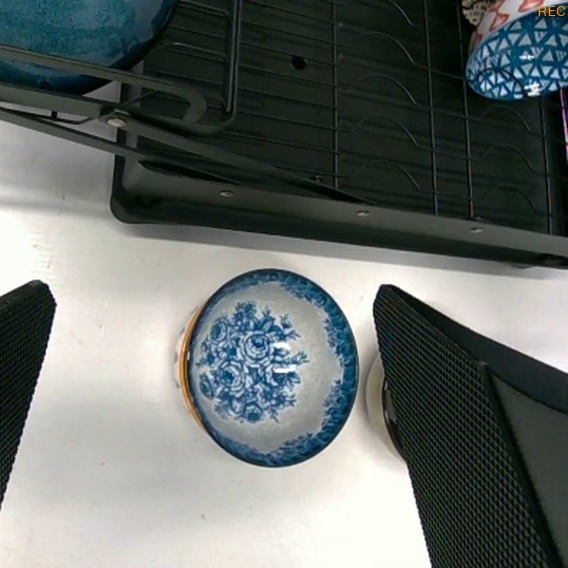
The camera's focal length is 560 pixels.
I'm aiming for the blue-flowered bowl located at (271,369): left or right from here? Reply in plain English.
The blue-flowered bowl located at (271,369)? right.

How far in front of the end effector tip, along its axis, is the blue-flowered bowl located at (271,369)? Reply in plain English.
92mm in the pointing direction.

